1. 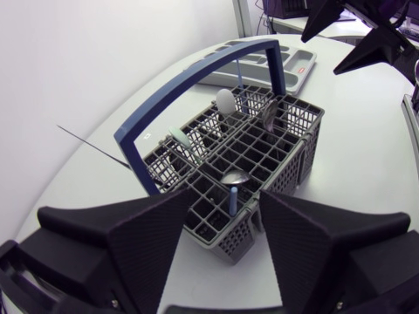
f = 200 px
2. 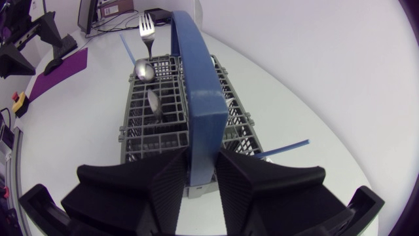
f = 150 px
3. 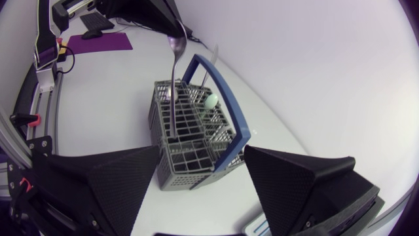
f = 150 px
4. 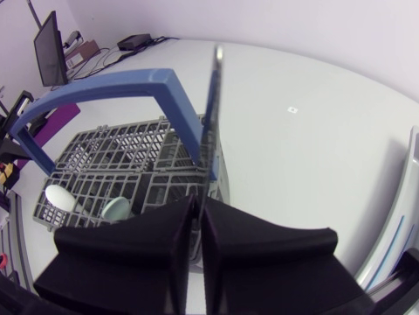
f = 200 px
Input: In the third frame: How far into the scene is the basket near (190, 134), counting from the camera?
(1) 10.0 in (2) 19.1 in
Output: (1)
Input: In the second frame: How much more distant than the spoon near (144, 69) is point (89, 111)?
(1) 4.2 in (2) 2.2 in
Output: (1)
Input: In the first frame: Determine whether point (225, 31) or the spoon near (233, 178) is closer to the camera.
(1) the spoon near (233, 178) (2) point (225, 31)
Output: (1)
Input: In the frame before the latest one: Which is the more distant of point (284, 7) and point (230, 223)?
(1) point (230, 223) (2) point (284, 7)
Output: (2)
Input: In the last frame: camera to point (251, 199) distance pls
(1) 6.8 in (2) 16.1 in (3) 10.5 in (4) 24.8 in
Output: (3)
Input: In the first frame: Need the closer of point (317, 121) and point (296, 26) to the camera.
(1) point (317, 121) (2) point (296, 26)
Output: (1)
